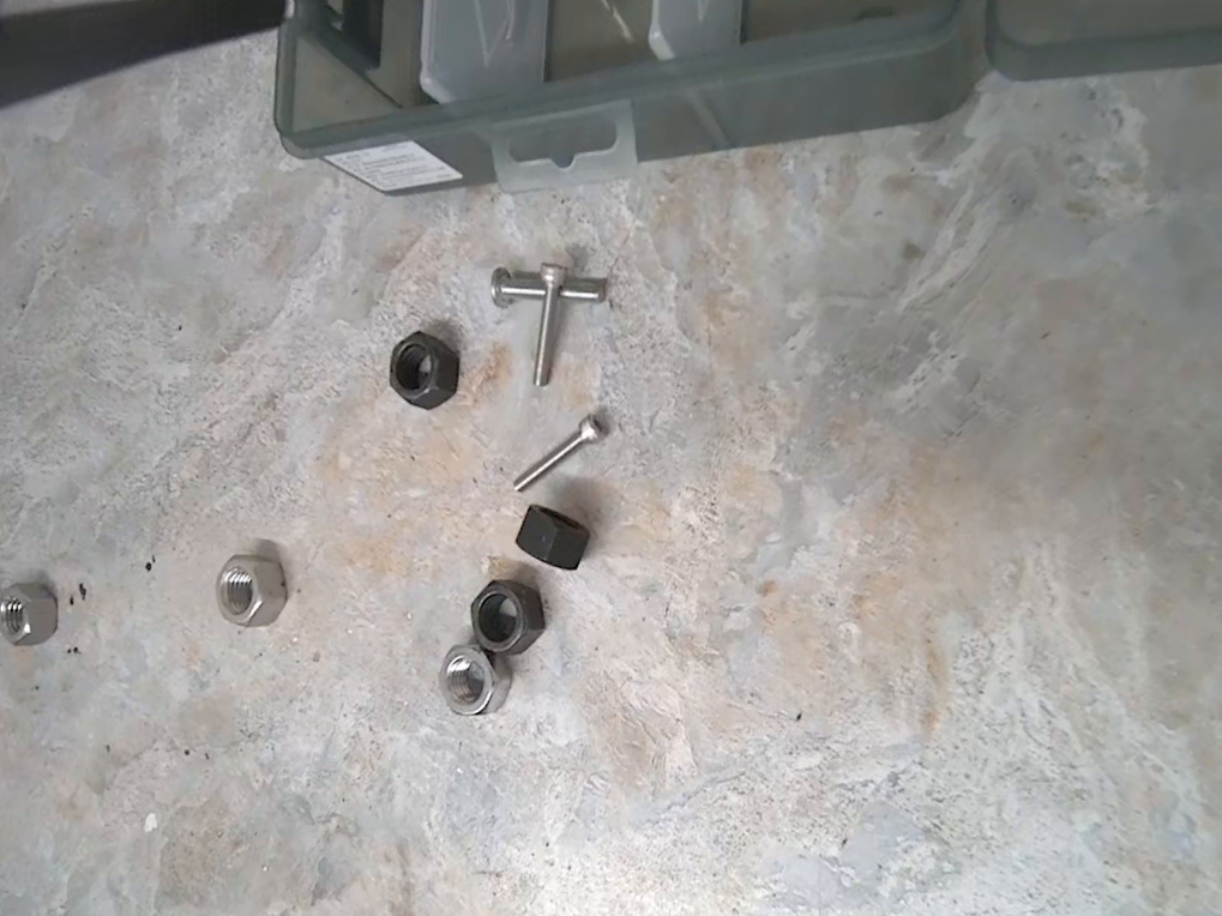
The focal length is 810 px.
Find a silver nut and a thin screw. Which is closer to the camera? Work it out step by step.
Silver nut: pixel (247, 591), depth ≈ 31.5 cm
Thin screw: pixel (591, 431), depth ≈ 25.3 cm
Compare the depths: 25.3 < 31.5
Answer: thin screw
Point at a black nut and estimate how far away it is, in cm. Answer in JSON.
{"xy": [423, 366], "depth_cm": 28.2}
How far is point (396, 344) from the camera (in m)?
0.29
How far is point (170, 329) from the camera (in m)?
0.34
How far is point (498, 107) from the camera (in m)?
0.21
